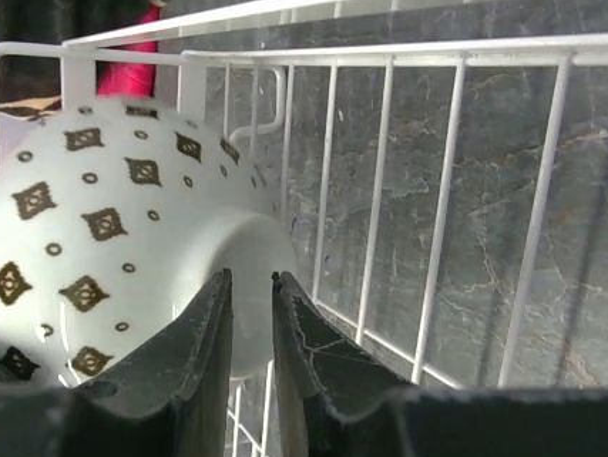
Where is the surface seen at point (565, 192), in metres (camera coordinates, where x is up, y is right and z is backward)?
(0.010, 0.076, -0.168)

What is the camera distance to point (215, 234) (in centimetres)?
14.4

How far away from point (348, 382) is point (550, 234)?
0.118 metres

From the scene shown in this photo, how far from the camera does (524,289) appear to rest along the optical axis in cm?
17.9

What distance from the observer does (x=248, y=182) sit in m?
0.165

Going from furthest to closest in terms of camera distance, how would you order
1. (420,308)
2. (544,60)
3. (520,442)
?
(420,308) → (544,60) → (520,442)

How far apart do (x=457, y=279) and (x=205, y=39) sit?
9.41 inches

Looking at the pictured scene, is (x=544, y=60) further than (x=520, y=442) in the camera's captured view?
Yes

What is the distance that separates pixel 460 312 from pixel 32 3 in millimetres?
342

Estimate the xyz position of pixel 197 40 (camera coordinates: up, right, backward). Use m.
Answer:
(0.126, -0.072, -0.367)

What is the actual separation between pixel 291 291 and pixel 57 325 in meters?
0.061

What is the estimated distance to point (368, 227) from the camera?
0.241 meters

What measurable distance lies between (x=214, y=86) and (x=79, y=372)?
251 mm

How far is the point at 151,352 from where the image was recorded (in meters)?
0.089

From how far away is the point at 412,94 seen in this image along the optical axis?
0.214 metres

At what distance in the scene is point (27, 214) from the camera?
13.8 centimetres

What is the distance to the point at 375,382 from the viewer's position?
0.079m

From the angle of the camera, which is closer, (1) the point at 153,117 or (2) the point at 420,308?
(1) the point at 153,117

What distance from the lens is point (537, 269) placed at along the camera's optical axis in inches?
7.01

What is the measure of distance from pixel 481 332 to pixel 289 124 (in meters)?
0.140

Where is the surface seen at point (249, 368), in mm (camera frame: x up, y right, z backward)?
(-40, -16, -160)

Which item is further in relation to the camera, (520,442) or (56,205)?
(56,205)

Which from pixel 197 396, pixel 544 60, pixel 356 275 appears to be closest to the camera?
pixel 197 396
